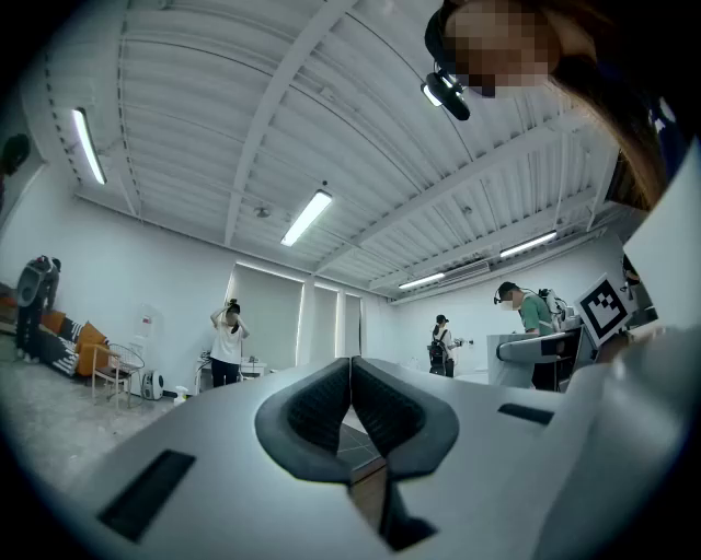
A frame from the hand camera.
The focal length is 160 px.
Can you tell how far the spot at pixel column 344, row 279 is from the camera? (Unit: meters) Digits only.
5.03

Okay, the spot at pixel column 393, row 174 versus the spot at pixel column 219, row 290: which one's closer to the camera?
spot at pixel column 393, row 174

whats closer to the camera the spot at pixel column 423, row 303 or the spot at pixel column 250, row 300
spot at pixel column 250, row 300

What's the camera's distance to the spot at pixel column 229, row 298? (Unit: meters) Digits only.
3.18

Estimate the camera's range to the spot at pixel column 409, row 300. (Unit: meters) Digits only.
5.59

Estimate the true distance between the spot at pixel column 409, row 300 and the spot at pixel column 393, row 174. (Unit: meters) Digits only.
4.43

